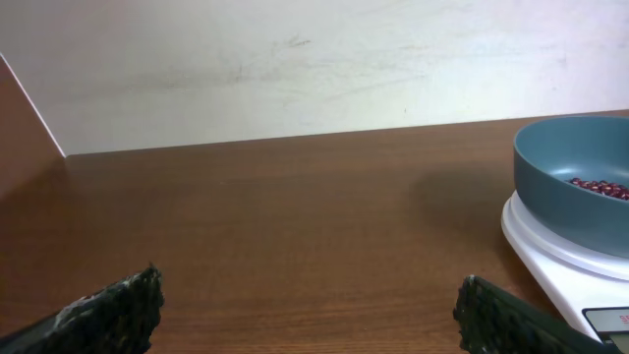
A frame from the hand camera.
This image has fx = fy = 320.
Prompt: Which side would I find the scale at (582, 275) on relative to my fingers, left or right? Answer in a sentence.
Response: The scale at (582, 275) lies to the gripper's right.

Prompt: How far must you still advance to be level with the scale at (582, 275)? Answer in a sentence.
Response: Depth-wise, along the approach, the scale at (582, 275) lies in front of the fingers by 126 mm.

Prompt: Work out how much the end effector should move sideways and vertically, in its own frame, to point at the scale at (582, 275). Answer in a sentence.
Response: The in-plane displacement from the gripper axis to the scale at (582, 275) amounts to 219 mm to the right and 113 mm down.

